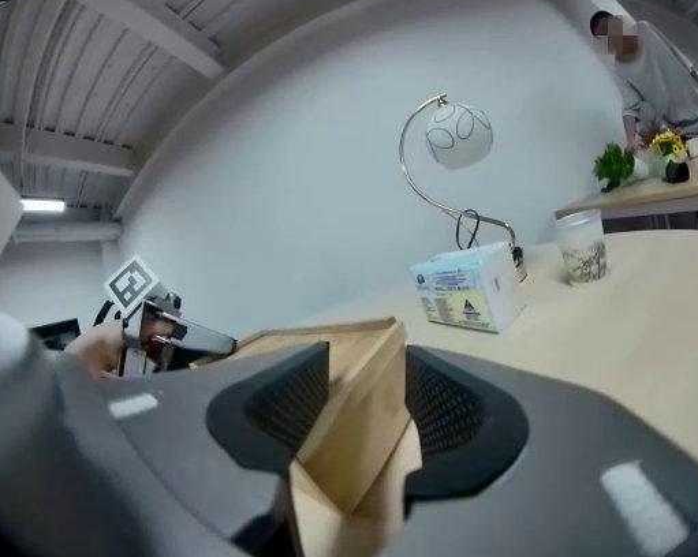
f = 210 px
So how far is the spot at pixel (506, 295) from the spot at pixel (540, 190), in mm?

About 1114 mm.

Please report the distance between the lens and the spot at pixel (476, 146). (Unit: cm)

It's 27.9 cm away.

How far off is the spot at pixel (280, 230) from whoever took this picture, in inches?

50.2 in or so.

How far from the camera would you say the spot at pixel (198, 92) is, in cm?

118.7 cm.

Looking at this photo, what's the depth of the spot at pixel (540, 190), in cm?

About 77.4 cm from the camera.

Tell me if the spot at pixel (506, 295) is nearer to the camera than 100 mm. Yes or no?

No.

